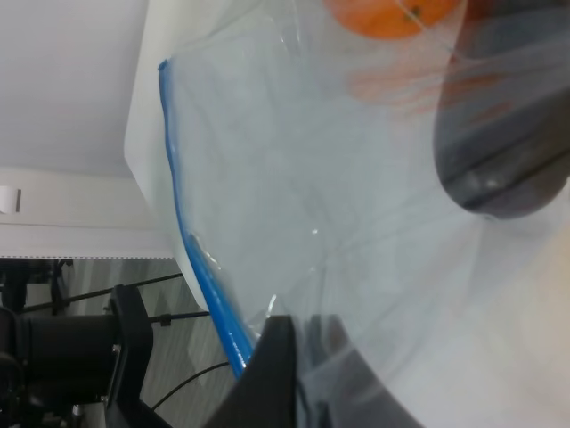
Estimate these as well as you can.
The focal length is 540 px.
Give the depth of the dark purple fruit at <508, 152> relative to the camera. ~26.1 centimetres
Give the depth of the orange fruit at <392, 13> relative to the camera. ~34.2 centimetres
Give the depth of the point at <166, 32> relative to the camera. ~74.8 centimetres
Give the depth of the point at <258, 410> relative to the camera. ~8.0 centimetres
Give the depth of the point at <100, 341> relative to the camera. ~61.6 centimetres
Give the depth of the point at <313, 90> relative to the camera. ~41.7 centimetres
